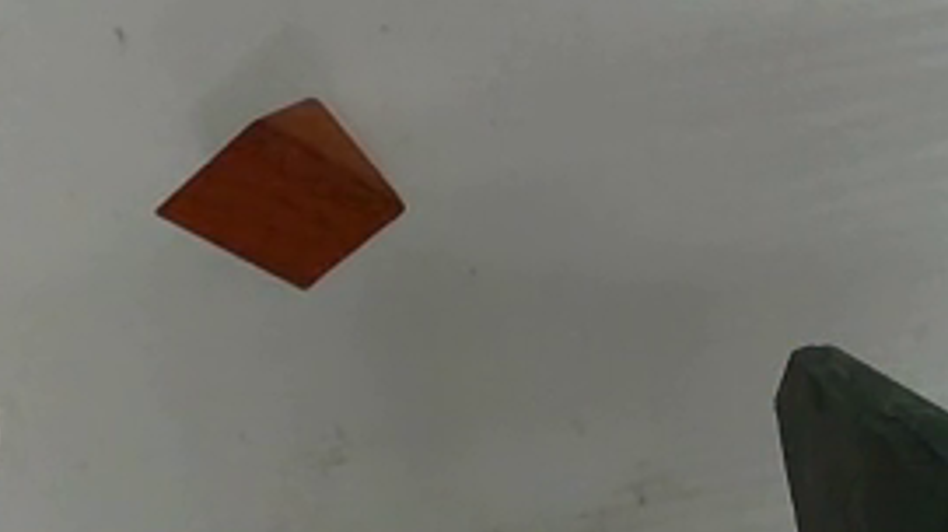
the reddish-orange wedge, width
3.3 cm.
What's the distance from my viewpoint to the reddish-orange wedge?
26.3 cm.
